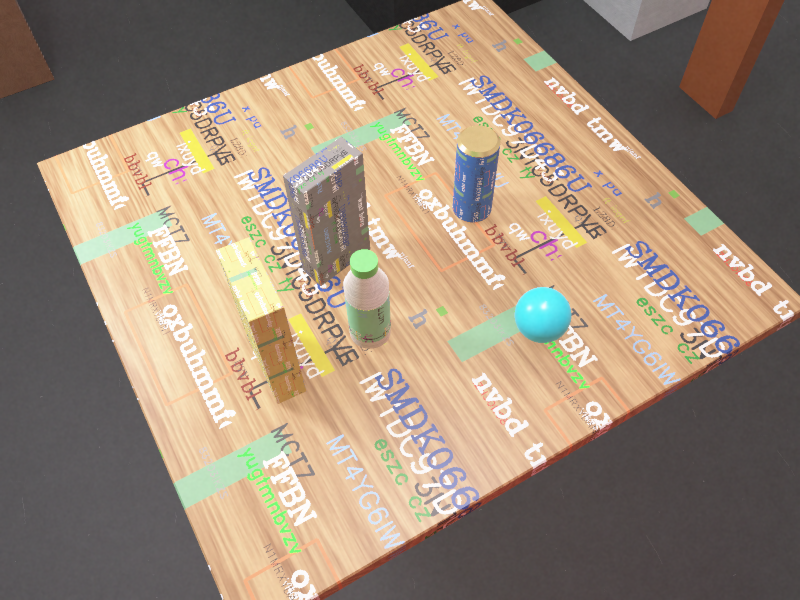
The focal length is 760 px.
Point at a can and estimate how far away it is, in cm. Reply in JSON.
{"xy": [475, 173], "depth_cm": 93.9}
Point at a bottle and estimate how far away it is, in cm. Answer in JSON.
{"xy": [367, 301], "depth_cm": 83.5}
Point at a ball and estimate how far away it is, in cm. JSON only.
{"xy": [543, 315], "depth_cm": 87.2}
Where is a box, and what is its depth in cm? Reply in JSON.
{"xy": [329, 209], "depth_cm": 87.5}
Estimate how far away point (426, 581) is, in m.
1.45
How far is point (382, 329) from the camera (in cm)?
89.5
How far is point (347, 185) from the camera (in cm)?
87.0
